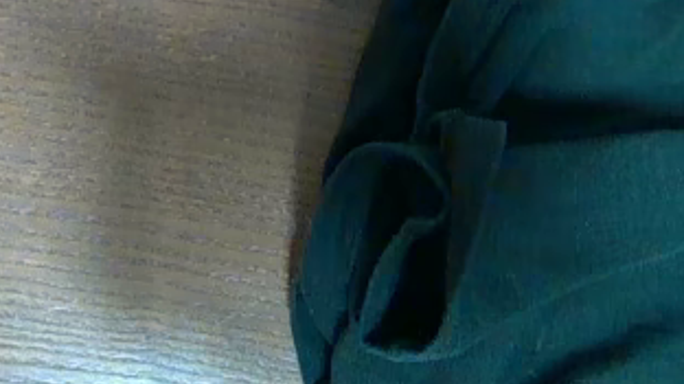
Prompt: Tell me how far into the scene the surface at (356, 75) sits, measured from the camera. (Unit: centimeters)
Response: Around 21.5 centimeters.

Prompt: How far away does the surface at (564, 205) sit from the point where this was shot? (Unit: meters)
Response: It's about 0.213 meters away.

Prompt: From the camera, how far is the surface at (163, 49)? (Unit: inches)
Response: I'd estimate 8.3 inches.

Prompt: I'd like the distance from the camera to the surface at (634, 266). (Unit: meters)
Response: Somewhere near 0.216 meters.

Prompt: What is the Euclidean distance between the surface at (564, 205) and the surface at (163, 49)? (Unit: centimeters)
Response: It's about 12.6 centimeters.

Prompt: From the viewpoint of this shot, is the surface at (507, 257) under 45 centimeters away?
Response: Yep

